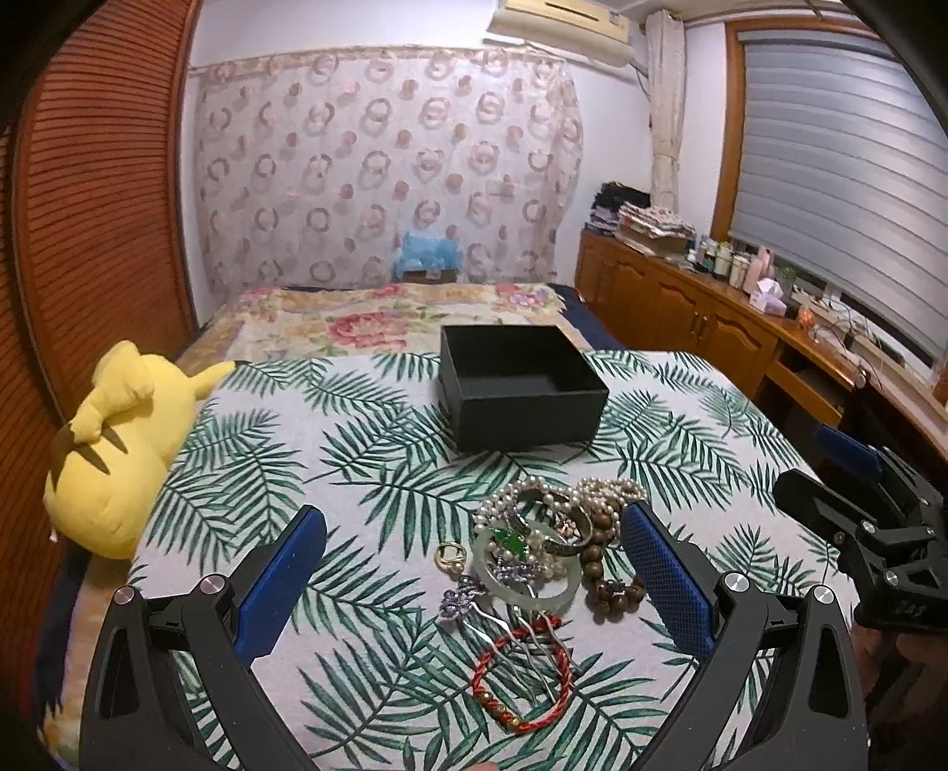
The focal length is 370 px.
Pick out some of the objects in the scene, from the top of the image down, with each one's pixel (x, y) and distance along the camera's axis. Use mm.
blue plastic bag: [431, 255]; 1976 mm
black open box: [510, 388]; 384 mm
dark metal bangle: [575, 513]; 248 mm
pearl necklace: [582, 514]; 244 mm
gold ring: [455, 566]; 215 mm
silver hairpin: [514, 575]; 199 mm
jade bangle: [545, 604]; 182 mm
silver hairpin: [455, 605]; 185 mm
red braided bracelet: [496, 709]; 139 mm

